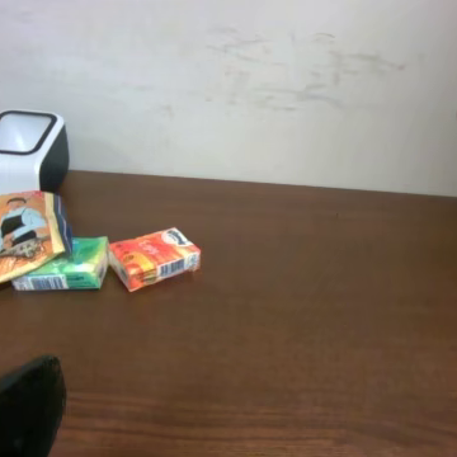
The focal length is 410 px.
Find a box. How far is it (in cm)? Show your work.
Pixel: (151, 258)
Endpoints: (115, 269), (192, 243)
Span in the image = √((192 − 115)² + (269 − 243)²) = 81 px
True span ≈ 7.7 cm
Distance = focal length × true span ÷ span in the image = 410 × 7.7 ÷ 81 = 39.0 cm
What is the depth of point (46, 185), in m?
0.504
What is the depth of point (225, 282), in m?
0.409
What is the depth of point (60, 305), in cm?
35.5
